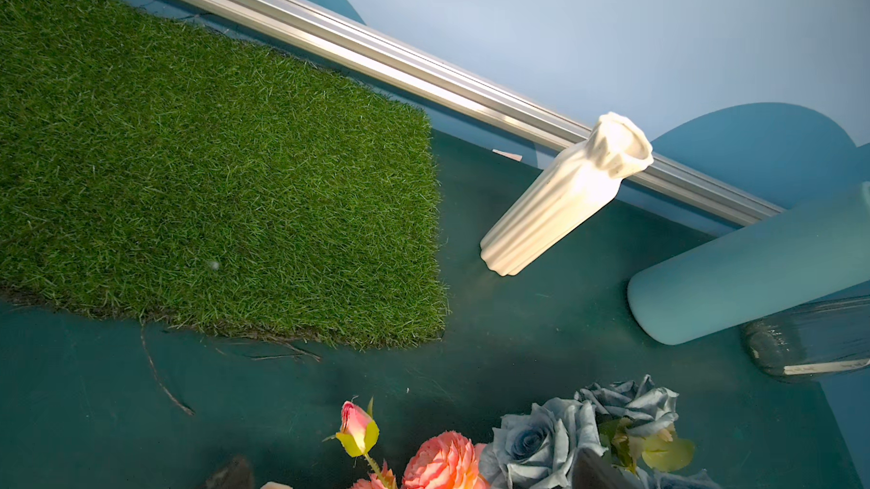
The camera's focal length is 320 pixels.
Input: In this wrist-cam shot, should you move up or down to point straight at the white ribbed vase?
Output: up
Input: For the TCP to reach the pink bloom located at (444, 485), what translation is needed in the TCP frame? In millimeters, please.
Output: right: 23, down: 135, forward: 74
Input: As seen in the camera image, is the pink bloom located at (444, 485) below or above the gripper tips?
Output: below
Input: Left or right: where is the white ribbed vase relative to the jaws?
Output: right
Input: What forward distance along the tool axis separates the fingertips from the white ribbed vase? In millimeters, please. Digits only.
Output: 192
